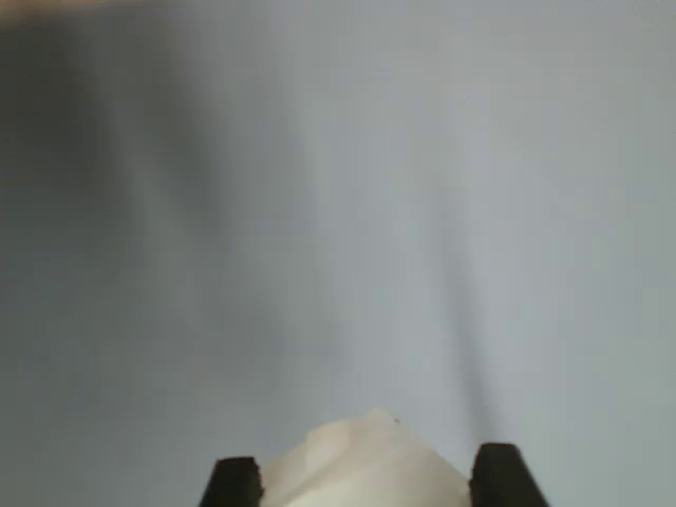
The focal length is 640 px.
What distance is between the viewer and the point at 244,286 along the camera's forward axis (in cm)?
17.1

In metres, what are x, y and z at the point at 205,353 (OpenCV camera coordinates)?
(-0.037, 0.027, 0.176)

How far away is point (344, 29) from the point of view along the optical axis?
0.150m

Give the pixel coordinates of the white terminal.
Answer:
[363, 463]

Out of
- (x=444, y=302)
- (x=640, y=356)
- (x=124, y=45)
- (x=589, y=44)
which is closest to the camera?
(x=124, y=45)

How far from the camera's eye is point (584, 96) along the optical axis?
0.553ft

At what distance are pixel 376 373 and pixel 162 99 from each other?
9.7cm

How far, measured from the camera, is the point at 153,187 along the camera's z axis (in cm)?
15.6

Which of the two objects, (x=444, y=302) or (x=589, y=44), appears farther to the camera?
(x=444, y=302)

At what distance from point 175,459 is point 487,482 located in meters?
0.116

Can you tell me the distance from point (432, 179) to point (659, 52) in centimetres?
6.7

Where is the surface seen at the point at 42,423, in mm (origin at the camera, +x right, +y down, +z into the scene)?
(-80, 45, 174)

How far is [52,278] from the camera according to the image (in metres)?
0.159

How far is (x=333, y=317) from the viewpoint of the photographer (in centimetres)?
18.0

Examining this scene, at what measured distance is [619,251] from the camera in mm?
190

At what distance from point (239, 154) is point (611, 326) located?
12.7 centimetres

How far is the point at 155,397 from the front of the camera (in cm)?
17.8

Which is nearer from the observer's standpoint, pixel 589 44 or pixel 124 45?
pixel 124 45
